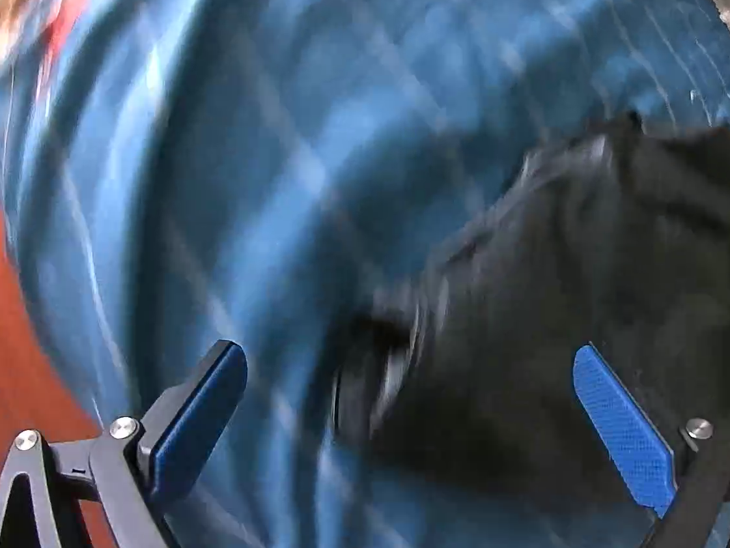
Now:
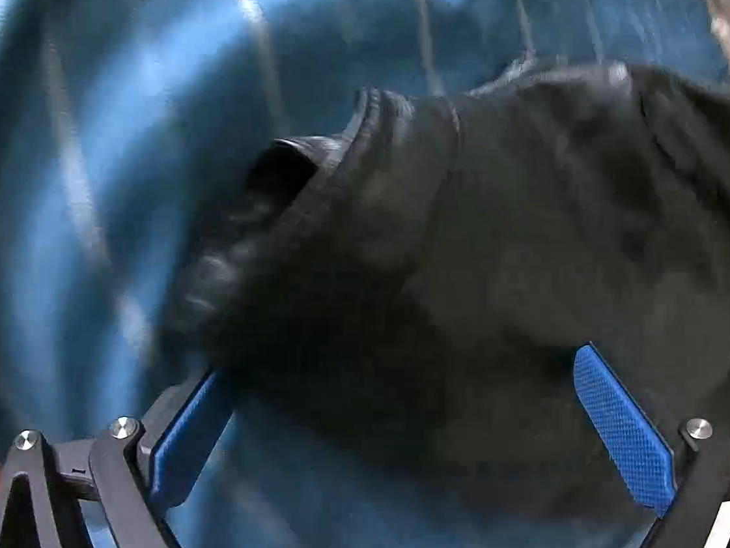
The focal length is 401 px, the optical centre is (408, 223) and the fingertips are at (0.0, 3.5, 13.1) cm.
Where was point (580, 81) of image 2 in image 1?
[570, 172]
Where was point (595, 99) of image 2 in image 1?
[584, 183]
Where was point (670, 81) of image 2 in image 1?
[643, 140]
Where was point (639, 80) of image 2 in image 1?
[617, 151]
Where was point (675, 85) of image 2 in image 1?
[648, 141]
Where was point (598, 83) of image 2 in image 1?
[583, 168]
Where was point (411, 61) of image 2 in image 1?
[447, 187]
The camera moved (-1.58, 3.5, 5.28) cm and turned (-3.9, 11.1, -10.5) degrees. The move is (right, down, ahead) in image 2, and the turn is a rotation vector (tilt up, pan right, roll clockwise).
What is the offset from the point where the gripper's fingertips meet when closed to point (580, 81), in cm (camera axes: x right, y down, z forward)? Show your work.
In image 1: (570, 172)
Lens distortion: too large to triangulate
Estimated depth ~ 14.1 cm
Right of the camera ~ 6.8 cm
Down from the camera ~ -5.6 cm
From the fingertips = (right, down, depth) - fingertips = (6.8, -5.6, 14.1) - (0.0, 3.5, 13.1) = (6.8, -9.1, 1.0) cm
Between the fingers? no
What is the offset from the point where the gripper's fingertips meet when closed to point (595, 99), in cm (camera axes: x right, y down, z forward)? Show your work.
In image 1: (584, 183)
Lens distortion: too large to triangulate
Estimated depth ~ 14.0 cm
Right of the camera ~ 7.3 cm
Down from the camera ~ -4.9 cm
From the fingertips = (right, down, depth) - fingertips = (7.3, -4.9, 14.0) - (0.0, 3.5, 13.1) = (7.3, -8.4, 0.9) cm
Between the fingers? no
